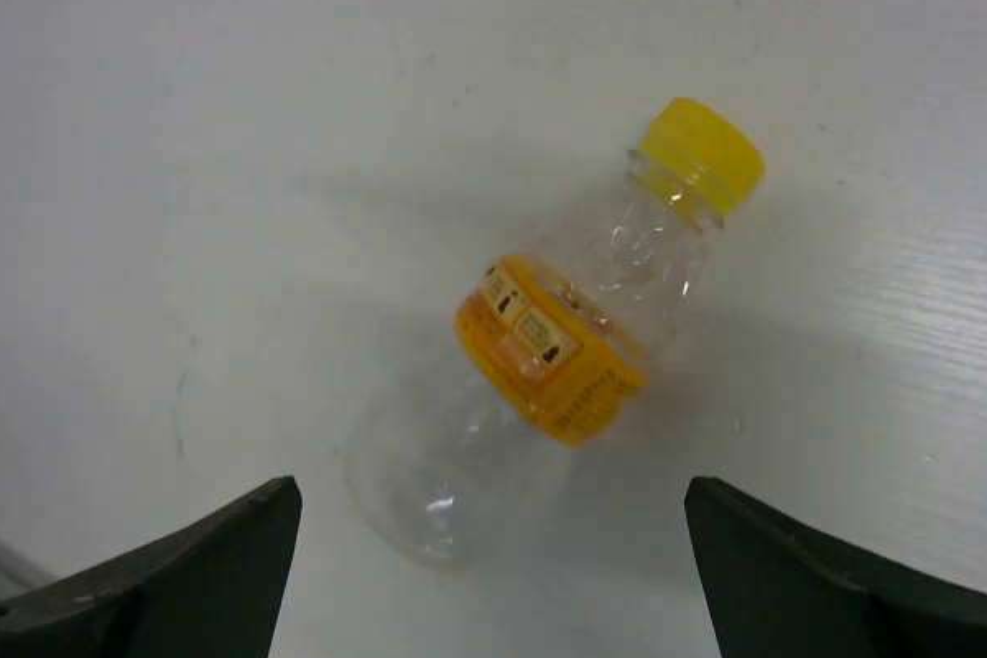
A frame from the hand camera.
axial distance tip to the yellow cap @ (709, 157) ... 73 millimetres.
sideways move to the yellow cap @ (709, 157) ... Right: 57 millimetres.
